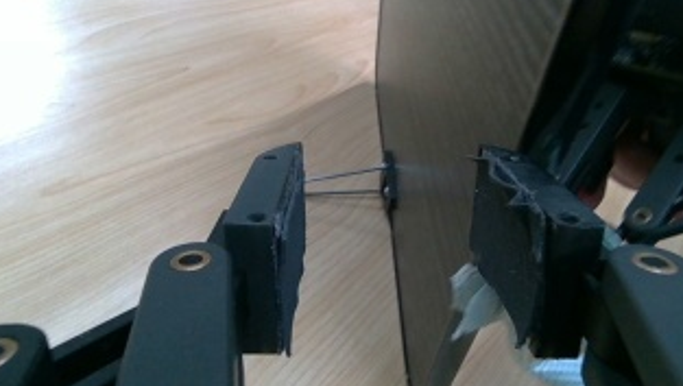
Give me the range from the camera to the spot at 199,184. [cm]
Roughly 30 centimeters
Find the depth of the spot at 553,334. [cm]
Roughly 8 centimeters
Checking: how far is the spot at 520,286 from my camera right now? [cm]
Roughly 9 centimeters
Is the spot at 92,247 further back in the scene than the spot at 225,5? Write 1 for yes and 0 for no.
0
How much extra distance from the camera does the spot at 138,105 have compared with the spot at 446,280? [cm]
Roughly 14 centimeters
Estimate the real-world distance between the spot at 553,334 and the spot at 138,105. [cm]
Roughly 31 centimeters
